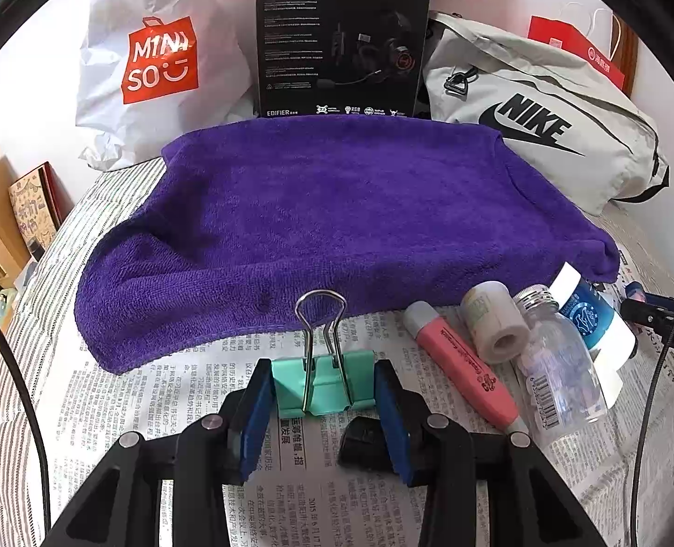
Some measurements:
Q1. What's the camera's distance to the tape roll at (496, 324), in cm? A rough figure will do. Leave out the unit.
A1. 11

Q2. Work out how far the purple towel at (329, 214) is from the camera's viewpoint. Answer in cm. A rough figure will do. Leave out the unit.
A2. 19

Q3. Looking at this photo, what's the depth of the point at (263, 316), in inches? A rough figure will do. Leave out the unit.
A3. 5

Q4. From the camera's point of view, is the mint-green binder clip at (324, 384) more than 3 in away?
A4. yes

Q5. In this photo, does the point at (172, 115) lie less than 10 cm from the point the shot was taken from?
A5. no

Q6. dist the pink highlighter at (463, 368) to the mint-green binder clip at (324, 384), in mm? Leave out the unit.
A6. 64

